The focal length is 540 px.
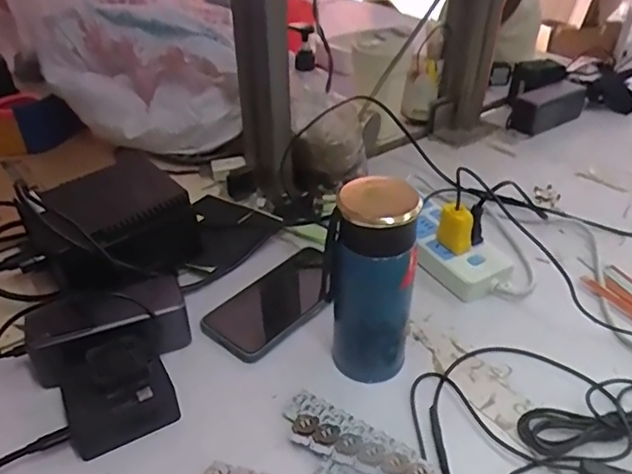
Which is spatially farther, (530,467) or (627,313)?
(627,313)

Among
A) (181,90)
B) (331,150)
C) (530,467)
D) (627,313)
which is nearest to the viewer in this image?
(530,467)

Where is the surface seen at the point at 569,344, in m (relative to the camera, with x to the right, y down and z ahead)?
(0.233, 0.099, 0.494)

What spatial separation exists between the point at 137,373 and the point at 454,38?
666 mm

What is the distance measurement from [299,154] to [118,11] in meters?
0.375

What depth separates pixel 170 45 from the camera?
2.322 feet

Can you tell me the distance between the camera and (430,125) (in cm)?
84.7

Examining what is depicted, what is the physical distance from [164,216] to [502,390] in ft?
1.128

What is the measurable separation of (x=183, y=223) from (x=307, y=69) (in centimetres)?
28.8

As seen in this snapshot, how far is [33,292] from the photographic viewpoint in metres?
0.547

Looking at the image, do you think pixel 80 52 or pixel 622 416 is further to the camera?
pixel 80 52

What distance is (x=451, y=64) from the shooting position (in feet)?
2.708

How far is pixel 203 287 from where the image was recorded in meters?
0.559

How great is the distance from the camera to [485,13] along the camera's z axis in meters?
0.756

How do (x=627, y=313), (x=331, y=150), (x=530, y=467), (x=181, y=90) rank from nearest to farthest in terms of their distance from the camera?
(x=530, y=467) → (x=627, y=313) → (x=331, y=150) → (x=181, y=90)

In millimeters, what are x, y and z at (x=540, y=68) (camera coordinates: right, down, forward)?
(371, -278, 885)

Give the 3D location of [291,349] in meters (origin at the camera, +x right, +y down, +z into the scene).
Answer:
(-0.023, 0.102, 0.489)

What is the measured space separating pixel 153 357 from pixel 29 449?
10.8 centimetres

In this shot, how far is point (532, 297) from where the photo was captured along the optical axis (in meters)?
0.543

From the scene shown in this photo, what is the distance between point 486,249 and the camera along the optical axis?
0.572 m

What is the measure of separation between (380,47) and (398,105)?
0.307 ft

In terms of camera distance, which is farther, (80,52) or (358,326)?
(80,52)

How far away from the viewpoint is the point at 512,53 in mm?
973
